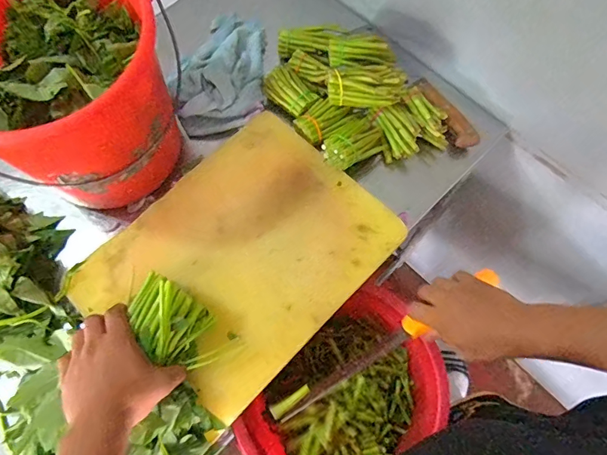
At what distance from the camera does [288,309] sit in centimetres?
59.0

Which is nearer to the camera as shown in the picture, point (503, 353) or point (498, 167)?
point (503, 353)

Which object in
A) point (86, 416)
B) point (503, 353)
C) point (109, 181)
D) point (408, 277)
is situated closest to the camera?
point (86, 416)

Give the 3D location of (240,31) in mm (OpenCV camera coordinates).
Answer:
(-106, -328, 732)

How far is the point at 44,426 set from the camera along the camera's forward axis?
19.46 inches

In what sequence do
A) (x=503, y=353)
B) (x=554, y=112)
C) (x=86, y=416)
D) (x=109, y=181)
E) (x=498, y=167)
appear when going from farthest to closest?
(x=498, y=167)
(x=554, y=112)
(x=109, y=181)
(x=503, y=353)
(x=86, y=416)

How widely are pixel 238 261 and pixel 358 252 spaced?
0.170m

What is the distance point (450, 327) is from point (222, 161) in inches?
15.50

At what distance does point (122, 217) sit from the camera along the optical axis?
660mm

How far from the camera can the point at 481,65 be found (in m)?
0.684

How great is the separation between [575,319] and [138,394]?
1.513 ft

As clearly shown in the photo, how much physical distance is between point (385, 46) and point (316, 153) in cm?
19.4

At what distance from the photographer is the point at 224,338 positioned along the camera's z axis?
0.578m

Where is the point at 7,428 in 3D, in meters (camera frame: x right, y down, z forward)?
(-0.379, 0.257, 0.559)

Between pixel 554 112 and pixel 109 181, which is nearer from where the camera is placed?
pixel 109 181

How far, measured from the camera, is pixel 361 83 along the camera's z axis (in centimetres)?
63.7

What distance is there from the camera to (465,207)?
94.7cm

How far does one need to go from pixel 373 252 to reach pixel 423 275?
0.872 m

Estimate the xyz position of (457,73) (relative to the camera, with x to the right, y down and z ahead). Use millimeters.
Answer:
(256, -256, 724)

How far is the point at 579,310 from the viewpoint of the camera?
17.68 inches

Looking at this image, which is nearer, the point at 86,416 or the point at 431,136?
the point at 86,416

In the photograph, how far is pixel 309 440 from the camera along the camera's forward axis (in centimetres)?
61.2
